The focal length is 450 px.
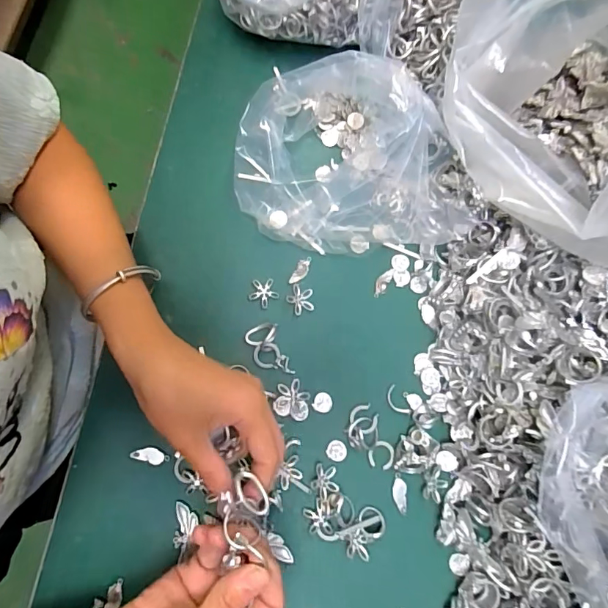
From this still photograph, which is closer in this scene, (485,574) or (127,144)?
(485,574)

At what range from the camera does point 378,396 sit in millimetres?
394

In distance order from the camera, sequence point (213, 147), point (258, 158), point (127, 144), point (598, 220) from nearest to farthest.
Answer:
point (598, 220)
point (258, 158)
point (213, 147)
point (127, 144)

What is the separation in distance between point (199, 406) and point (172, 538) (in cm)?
14.7

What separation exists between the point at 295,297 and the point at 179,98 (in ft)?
0.694

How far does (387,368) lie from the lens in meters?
0.400

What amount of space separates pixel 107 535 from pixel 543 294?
0.376 metres

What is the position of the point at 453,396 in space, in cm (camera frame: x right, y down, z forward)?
(11.5, 6.9, 39.1)

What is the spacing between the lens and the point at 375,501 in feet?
1.270

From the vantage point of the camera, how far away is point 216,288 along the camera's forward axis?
1.253 feet

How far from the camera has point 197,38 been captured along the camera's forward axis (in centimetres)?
39.3

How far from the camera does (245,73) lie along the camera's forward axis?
1.342ft

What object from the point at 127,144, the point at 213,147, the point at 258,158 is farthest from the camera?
the point at 127,144

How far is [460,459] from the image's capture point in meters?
0.385

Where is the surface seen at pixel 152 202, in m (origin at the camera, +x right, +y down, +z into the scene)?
(-0.133, -0.090, 0.372)

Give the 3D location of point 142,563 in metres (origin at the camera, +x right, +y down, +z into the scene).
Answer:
(-0.123, 0.190, 0.351)

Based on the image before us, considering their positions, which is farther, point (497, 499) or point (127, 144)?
point (127, 144)

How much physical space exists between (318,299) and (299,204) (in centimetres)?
8.3

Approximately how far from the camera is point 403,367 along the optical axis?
1.320 feet

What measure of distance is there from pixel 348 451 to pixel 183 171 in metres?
0.273

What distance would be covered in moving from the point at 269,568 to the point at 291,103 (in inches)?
14.07

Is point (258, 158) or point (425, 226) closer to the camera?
point (258, 158)

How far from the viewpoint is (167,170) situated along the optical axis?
0.380 meters
